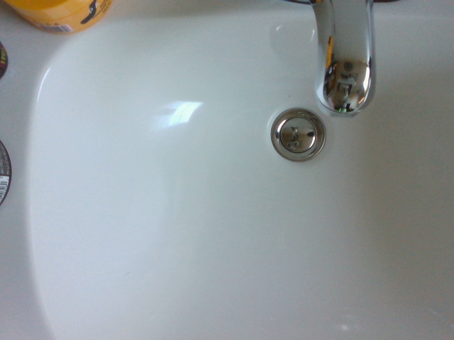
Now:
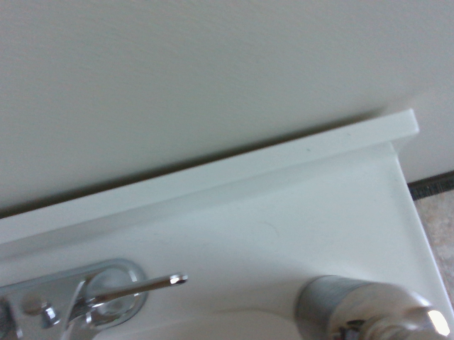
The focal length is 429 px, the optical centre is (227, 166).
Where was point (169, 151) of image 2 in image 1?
out of view
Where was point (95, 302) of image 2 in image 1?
out of view
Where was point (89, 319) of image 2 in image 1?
out of view
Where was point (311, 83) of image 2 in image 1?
out of view
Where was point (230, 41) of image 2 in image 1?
out of view
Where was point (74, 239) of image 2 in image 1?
out of view
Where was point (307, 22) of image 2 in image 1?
out of view
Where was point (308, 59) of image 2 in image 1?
out of view
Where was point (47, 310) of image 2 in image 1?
out of view
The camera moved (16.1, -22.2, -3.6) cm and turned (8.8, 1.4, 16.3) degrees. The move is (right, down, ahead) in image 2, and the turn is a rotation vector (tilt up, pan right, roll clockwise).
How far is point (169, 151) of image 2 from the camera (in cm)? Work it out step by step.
Same point in image 1: out of view, so can't triangulate
Depth ~ 28.9 cm
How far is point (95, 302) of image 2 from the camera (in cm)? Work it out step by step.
Same point in image 1: out of view, so can't triangulate
Depth ~ 29.3 cm
